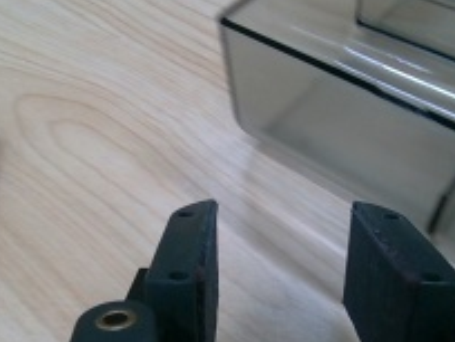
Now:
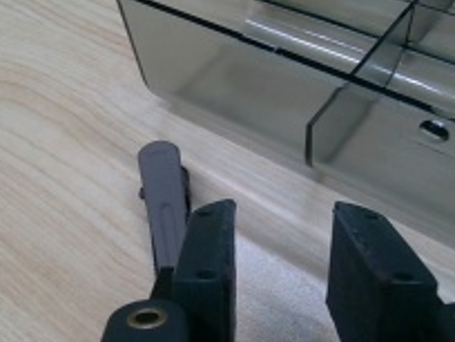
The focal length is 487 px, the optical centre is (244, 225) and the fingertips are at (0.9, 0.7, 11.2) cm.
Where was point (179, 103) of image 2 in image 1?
[269, 142]
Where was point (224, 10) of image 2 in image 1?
[324, 35]
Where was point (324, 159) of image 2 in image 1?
[451, 231]
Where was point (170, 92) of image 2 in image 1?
[260, 129]
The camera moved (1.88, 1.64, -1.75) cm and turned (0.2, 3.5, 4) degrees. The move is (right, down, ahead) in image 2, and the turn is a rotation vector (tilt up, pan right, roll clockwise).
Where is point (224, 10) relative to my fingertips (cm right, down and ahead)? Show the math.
Same point in image 1: (324, 35)
Lens distortion: small
With the camera's turn undone = (324, 35) rotated by (-0.2, -3.5, -4) degrees = (280, 34)
Parallax in x = 280 - 224 = 56 px
Pixels from centre = 280 - 244 = 36 px
Depth = (focal length · move right - pixels from centre · move ahead) / parallax = (487 · 1.88 - 36 · (-1.75)) / 56 = (915.56 - (-63)) / 56 = 978.56 / 56 = 17.5 cm
Right of the camera = (x - centre x) · depth / focal length = (224 - 244) · 17.5 / 487 = -0.7 cm
Down from the camera = (y - centre y) · depth / focal length = (10 - 225) · 17.5 / 487 = -7.7 cm
Offset = (right, down, depth) - fingertips = (-0.7, -7.7, 17.5) - (0.9, 0.7, 11.2) = (-1.6, -8.4, 6.3) cm
Between the fingers? no
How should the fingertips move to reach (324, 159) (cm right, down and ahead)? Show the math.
Same point in image 1: (451, 231)
Lens distortion: small
With the camera's turn undone = (451, 231) rotated by (-0.2, -3.5, -4) degrees = (417, 219)
Parallax in x = 417 - 324 = 93 px
Pixels from centre = 417 - 244 = 173 px
Depth = (focal length · move right - pixels from centre · move ahead) / parallax = (487 · 1.88 - 173 · (-1.75)) / 93 = (915.56 - (-302.75)) / 93 = 1218.31 / 93 = 13.1 cm
Right of the camera = (x - centre x) · depth / focal length = (324 - 244) · 13.1 / 487 = 2.2 cm
Down from the camera = (y - centre y) · depth / focal length = (159 - 225) · 13.1 / 487 = -1.8 cm
Offset = (right, down, depth) - fingertips = (2.2, -1.8, 13.1) - (0.9, 0.7, 11.2) = (1.3, -2.5, 1.9) cm
Between the fingers? no
